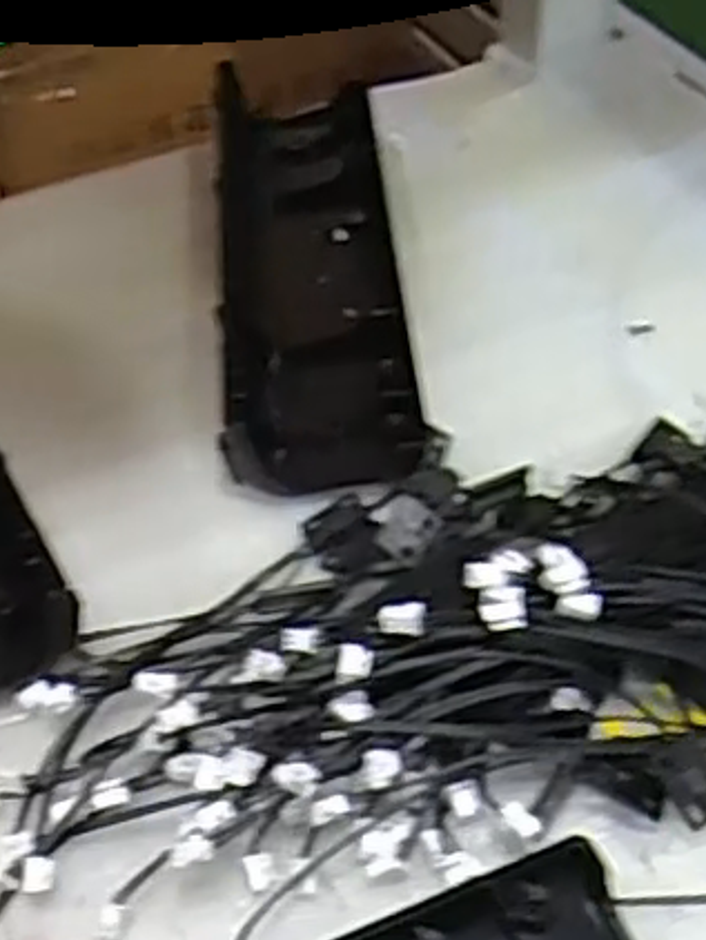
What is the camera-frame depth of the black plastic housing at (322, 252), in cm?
53.0
